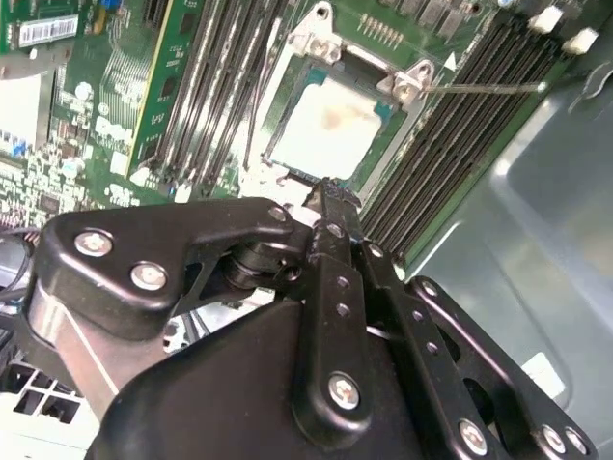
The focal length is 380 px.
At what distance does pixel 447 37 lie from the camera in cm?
17.6

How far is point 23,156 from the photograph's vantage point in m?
0.210

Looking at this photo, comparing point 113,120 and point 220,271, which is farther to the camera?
point 113,120

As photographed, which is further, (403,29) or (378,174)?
(378,174)

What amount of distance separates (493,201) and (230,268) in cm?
15.8

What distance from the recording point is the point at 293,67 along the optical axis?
18.3 cm

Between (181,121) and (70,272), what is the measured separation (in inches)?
5.90

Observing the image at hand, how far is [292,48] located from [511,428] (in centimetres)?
16.8

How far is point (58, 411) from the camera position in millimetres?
229

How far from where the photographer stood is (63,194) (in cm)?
22.4

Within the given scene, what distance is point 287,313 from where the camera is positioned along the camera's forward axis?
8.2 cm

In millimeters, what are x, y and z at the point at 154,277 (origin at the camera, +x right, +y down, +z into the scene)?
(-27, 9, 69)

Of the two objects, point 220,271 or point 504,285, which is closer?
point 220,271

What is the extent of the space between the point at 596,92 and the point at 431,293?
13.2cm

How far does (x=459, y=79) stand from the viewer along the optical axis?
187 mm

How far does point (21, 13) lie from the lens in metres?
0.118

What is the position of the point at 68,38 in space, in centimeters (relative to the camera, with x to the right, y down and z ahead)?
(-9.4, -7.6, 14.9)

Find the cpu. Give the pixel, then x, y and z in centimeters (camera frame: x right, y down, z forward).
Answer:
(329, 128), at (1.2, -5.1, 19.3)
